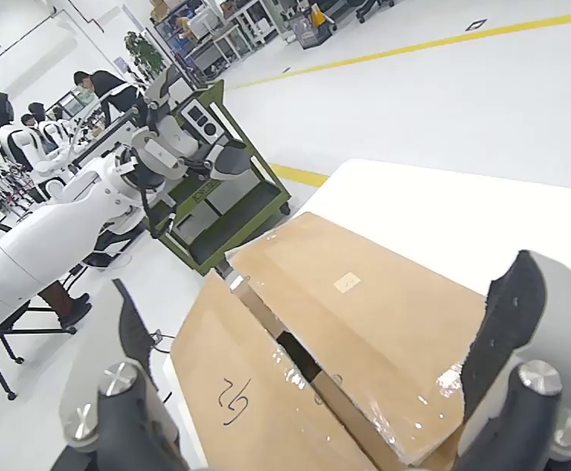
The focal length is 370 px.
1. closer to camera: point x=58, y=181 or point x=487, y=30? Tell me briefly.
Point x=487, y=30 is nearer.
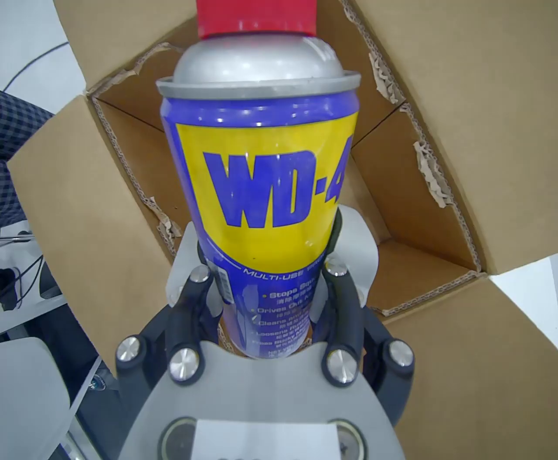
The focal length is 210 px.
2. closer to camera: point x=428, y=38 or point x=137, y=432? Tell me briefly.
Point x=137, y=432 is nearer.
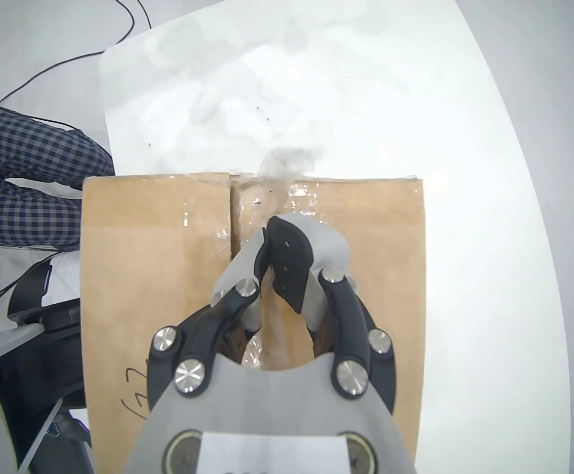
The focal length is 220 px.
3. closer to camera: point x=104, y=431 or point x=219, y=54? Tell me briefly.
Point x=104, y=431 is nearer.
